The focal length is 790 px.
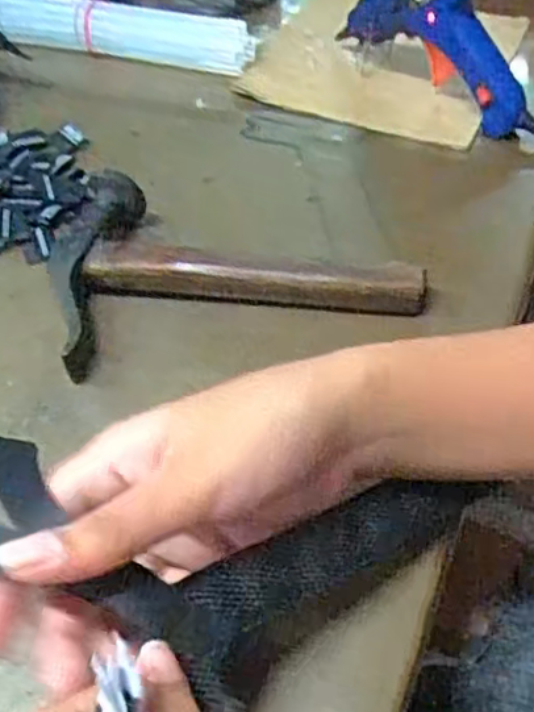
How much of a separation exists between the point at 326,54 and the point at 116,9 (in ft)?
0.477

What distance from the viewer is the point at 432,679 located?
1.423ft

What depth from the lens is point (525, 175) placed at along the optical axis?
46.0 centimetres

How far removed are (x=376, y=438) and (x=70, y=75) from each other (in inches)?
16.00

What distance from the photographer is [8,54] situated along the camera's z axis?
0.557 m

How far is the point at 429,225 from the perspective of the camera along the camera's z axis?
44.7 centimetres

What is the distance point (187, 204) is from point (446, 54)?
182 millimetres

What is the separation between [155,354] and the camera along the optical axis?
0.400m

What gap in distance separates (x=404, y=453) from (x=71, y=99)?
0.379m

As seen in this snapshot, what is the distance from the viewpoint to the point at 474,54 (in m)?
0.469

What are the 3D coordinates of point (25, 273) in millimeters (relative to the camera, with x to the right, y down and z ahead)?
(-128, -43, 433)

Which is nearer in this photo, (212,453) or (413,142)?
(212,453)

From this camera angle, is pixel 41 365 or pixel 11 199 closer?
pixel 41 365

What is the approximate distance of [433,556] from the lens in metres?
0.316

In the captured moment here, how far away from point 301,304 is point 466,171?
0.485 ft

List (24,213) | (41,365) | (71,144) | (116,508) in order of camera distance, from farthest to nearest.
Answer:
1. (71,144)
2. (24,213)
3. (41,365)
4. (116,508)

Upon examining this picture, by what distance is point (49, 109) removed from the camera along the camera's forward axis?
1.761 feet

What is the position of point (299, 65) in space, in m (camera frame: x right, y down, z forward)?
(0.023, -0.194, 0.555)

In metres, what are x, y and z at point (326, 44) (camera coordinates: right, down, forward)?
(0.042, -0.212, 0.566)

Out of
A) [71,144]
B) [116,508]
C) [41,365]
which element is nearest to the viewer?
[116,508]

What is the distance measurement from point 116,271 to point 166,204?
0.077m

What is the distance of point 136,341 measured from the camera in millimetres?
402

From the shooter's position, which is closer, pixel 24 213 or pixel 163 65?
pixel 24 213
